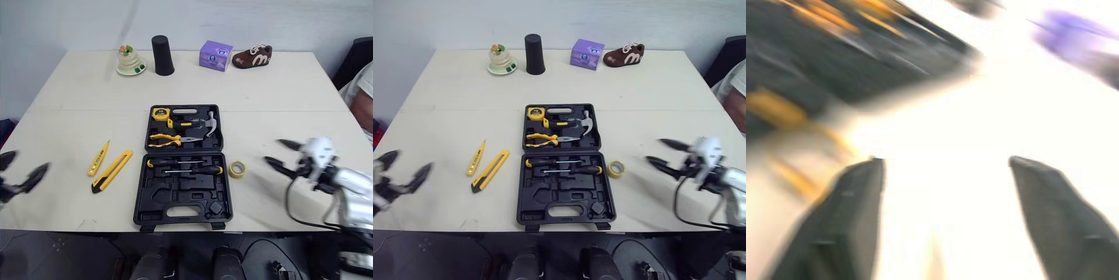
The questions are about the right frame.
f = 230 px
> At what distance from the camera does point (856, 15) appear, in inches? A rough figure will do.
~12 in.
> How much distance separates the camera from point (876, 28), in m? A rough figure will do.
~0.30 m.
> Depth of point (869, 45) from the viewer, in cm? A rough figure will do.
~26 cm.
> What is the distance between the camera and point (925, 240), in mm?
~141 mm.
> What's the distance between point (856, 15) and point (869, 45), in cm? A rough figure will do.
~8 cm.
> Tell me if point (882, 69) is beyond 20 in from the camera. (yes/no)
No.
